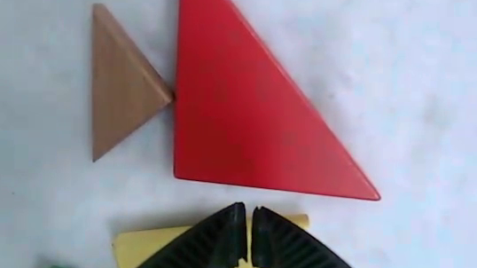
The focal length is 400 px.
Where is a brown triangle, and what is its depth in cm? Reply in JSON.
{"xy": [118, 82], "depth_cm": 11.5}
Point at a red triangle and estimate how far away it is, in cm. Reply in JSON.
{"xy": [246, 123], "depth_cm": 11.9}
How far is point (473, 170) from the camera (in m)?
0.13
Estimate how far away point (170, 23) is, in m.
0.12
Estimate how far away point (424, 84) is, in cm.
11.9
